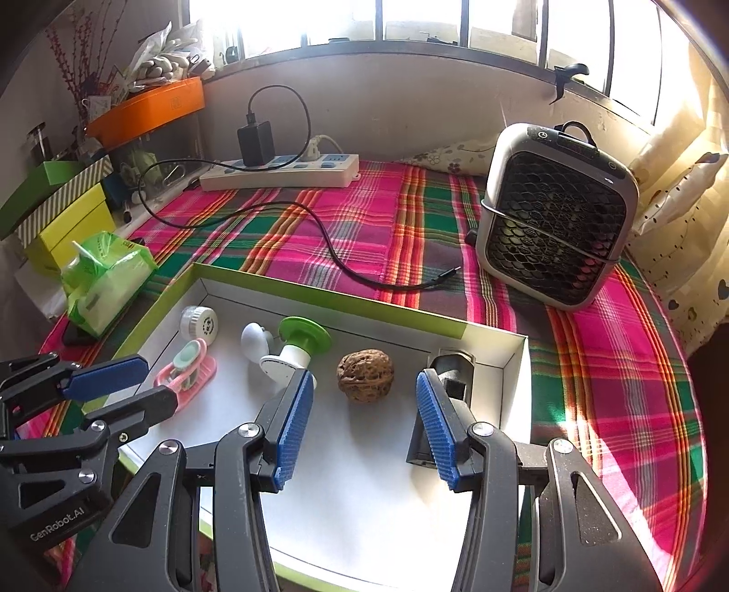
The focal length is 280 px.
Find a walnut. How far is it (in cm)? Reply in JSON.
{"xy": [365, 373], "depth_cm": 13.6}
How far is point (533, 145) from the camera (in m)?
0.135
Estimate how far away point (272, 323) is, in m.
0.191
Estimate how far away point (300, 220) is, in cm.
28.6
